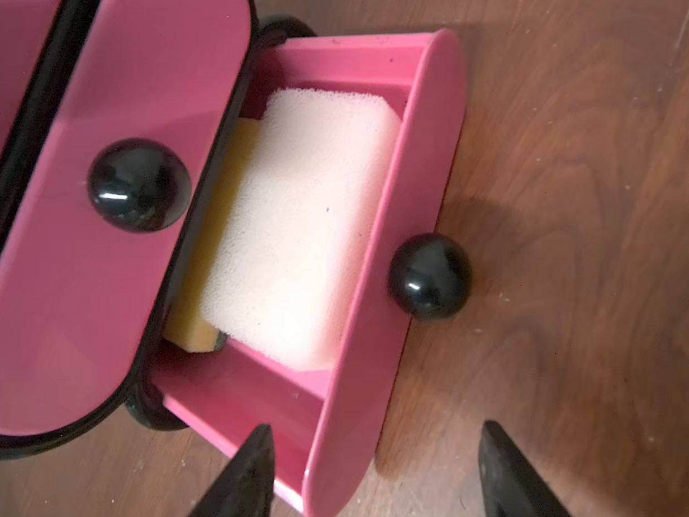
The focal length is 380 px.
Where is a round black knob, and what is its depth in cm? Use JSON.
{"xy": [428, 266], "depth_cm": 12.9}
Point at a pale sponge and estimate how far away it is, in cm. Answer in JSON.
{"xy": [309, 161], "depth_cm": 16.2}
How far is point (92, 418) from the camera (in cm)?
14.4
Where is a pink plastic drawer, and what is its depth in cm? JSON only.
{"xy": [227, 389], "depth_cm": 17.3}
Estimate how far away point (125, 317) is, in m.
0.144
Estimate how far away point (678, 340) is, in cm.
11.5
